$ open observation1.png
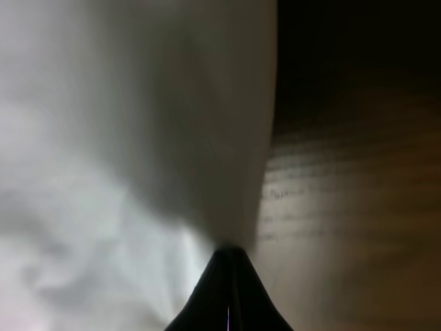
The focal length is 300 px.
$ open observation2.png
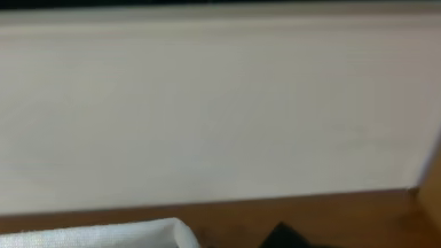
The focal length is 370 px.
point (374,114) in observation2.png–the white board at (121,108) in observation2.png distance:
18 in
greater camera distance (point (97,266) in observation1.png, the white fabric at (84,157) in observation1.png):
point (97,266) in observation1.png
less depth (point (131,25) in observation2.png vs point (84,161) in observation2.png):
point (131,25) in observation2.png
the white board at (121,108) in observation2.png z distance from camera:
24 in
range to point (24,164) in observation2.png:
25 in
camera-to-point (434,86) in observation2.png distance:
27 in
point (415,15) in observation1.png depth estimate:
3 in
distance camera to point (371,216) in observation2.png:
29 in
